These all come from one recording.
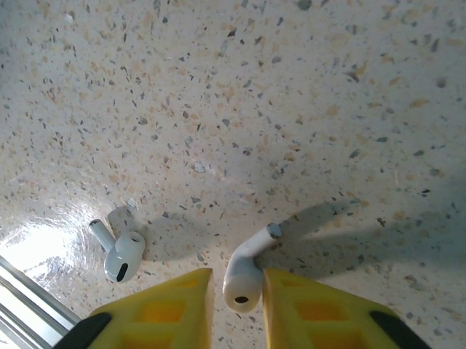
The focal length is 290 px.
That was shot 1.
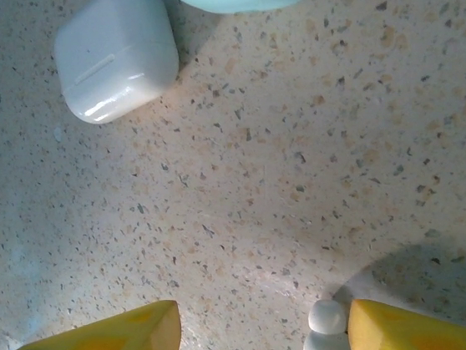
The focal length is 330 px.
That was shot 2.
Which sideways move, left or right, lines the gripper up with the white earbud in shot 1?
left
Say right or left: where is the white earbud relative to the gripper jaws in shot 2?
right
